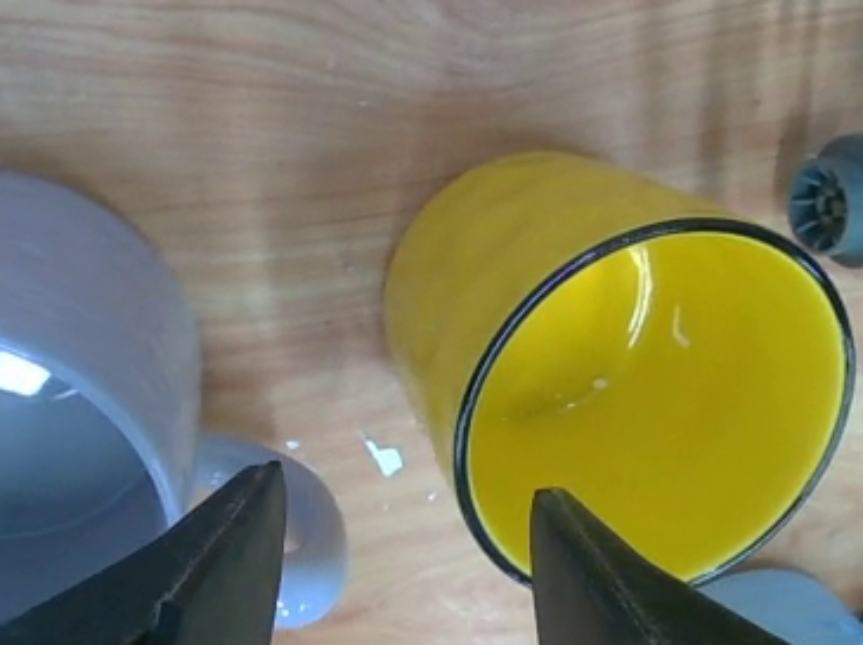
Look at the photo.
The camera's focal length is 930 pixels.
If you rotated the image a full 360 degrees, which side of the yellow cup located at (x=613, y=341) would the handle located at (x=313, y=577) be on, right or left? Left.
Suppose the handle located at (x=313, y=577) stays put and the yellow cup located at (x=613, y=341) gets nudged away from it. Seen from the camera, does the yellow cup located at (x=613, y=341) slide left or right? Right.
